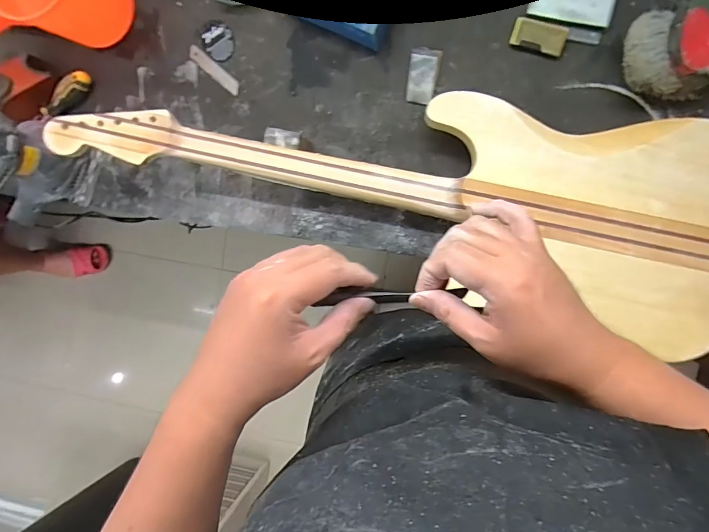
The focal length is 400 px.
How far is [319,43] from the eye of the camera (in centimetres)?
61.6

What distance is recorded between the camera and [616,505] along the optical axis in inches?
6.82

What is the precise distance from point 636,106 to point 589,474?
0.56 m

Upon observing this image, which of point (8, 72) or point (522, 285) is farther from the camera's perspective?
point (8, 72)

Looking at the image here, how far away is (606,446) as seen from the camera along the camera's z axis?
0.21m

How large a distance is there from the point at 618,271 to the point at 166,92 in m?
0.73

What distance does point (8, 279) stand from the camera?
1.65m

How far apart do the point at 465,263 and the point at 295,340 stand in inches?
5.15

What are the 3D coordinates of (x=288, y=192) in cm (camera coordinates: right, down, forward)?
(-10.2, -11.7, 64.5)

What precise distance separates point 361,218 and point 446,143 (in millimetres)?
170

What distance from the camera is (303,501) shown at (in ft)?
0.76

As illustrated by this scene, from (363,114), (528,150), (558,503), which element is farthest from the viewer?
(363,114)

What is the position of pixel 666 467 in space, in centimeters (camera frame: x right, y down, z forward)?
(15.4, 9.9, 18.7)

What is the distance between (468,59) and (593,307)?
0.39m

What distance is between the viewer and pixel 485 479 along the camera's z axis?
0.19 meters

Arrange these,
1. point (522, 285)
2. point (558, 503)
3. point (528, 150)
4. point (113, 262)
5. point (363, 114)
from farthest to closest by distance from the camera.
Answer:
point (113, 262), point (363, 114), point (528, 150), point (522, 285), point (558, 503)

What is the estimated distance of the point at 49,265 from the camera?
1597 mm

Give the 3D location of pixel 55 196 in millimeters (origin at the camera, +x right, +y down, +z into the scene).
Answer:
(-488, -114, 695)

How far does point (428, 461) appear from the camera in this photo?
21.9cm

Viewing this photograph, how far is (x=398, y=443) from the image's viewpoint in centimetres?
23.6

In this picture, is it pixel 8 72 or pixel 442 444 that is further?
pixel 8 72

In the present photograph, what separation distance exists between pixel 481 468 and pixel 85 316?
2.07 meters

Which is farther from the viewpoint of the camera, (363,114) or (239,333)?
(363,114)
